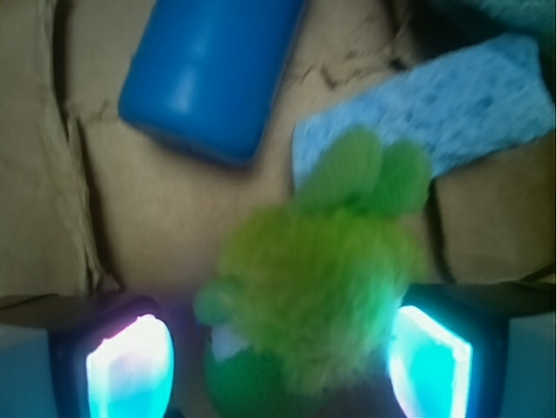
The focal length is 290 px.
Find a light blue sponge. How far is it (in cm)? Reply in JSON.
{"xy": [476, 102], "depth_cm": 6.7}
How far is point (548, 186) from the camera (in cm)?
9.2
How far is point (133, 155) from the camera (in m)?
0.087
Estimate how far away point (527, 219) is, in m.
0.091
